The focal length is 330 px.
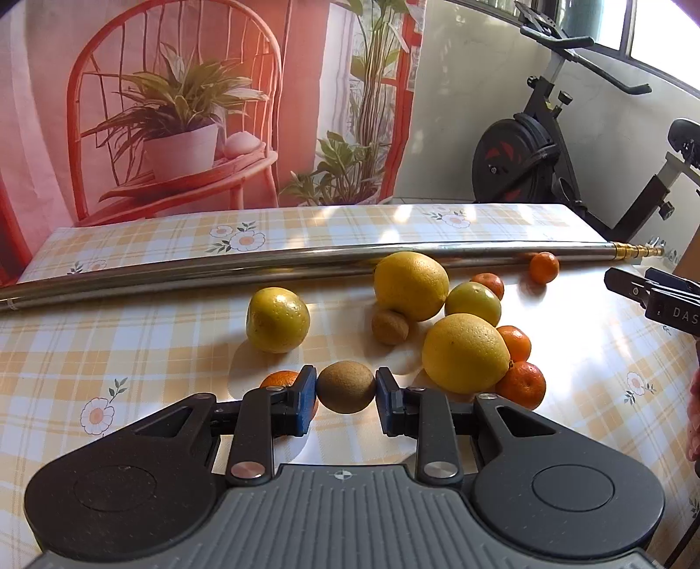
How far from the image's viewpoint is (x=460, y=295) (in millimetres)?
247

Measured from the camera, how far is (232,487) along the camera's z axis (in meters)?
0.056

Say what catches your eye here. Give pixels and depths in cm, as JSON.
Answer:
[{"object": "long metal pole", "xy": [263, 261], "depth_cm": 27.5}, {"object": "brown kiwi", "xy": [345, 387], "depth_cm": 13.6}, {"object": "yellow-green citrus", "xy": [278, 319], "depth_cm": 21.3}, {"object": "green-yellow fruit", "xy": [473, 303], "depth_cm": 24.1}]

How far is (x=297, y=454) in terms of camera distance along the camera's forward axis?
184 millimetres

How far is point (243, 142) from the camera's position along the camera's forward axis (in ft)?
1.844

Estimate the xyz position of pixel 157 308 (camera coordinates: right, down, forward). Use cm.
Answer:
(-16.4, 1.1, 25.6)

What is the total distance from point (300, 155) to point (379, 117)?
0.273 m

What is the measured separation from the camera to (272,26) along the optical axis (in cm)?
43.8

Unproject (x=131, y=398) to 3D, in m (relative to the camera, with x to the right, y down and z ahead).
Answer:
(-0.152, 0.073, 0.192)

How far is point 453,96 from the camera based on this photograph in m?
1.182

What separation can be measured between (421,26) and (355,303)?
0.911 metres

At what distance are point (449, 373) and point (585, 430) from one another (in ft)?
0.465

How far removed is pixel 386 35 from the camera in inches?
24.79

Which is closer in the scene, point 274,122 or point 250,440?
point 250,440

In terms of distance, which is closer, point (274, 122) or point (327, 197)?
point (274, 122)

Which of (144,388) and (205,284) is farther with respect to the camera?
(205,284)

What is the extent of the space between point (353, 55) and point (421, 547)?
0.834 metres

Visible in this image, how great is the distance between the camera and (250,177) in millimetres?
625
